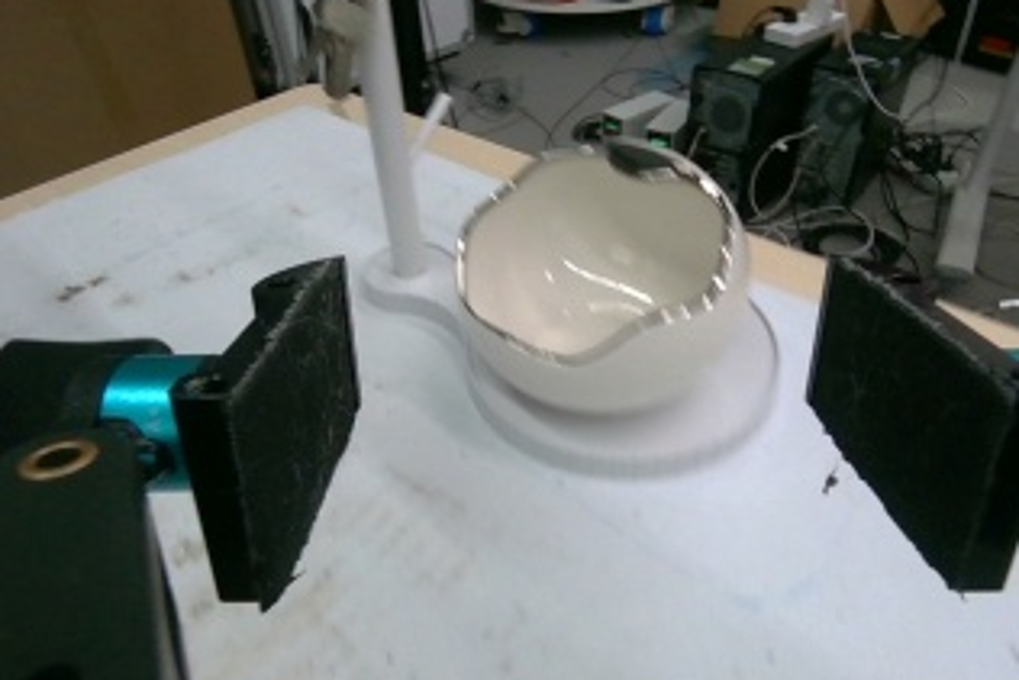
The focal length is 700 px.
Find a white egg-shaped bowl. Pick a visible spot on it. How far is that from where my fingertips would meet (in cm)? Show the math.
Where the fingertips would meet: at (583, 381), depth ~ 11.2 cm
White egg-shaped bowl: at (601, 246), depth ~ 37.0 cm
Forward = object depth - fingertip depth = 37.0 - 11.2 = 25.8 cm
Right of the fingertips ~ 3.0 cm
Down from the fingertips ~ -5.6 cm
Distance = sqrt(forward**2 + right**2 + down**2) = sqrt(25.8**2 + 3.0**2 + (-5.6)**2) = 26.6 cm
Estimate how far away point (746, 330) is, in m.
0.382
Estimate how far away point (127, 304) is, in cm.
44.4
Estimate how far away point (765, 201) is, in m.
1.693
